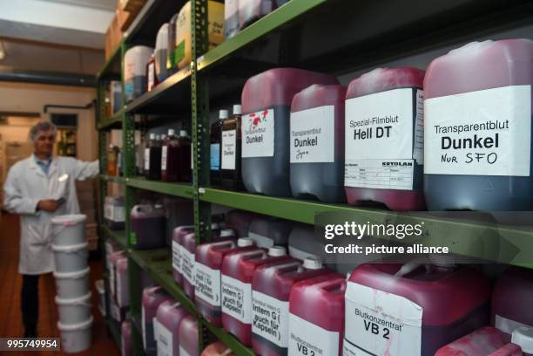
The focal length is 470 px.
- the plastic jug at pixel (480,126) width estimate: 17.3 cm.
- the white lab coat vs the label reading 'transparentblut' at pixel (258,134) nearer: The label reading 'transparentblut'.
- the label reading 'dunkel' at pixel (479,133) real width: 17.5 cm.
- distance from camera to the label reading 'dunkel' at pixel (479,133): 77.6 cm.
